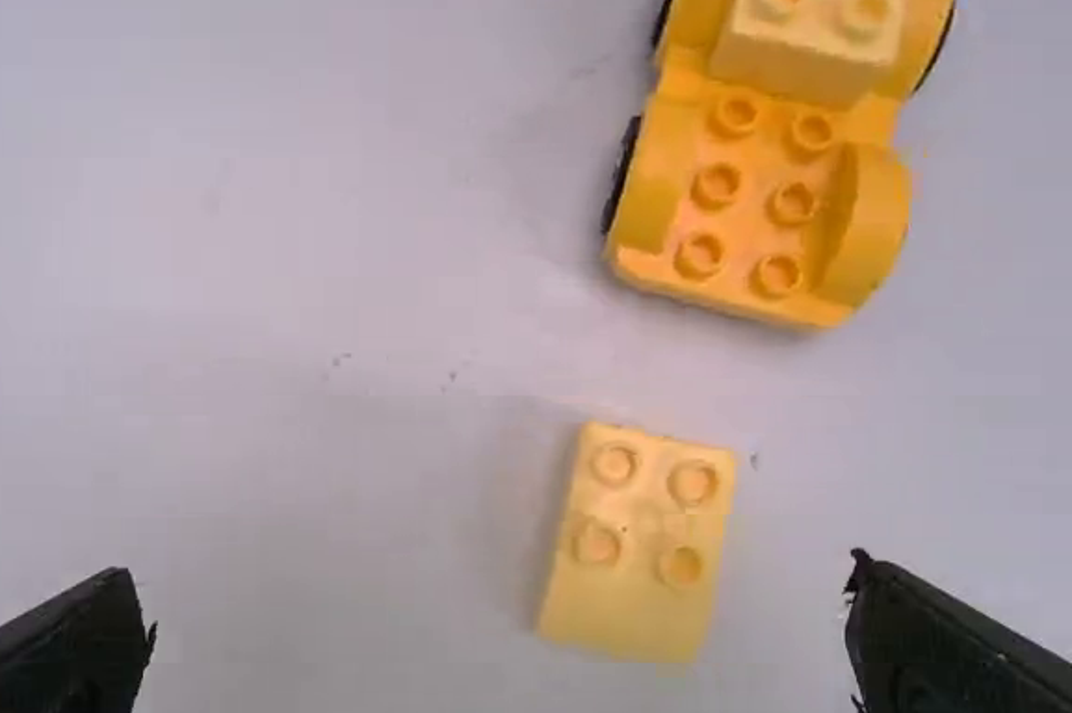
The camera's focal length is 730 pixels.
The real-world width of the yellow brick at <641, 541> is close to 3.2 cm.
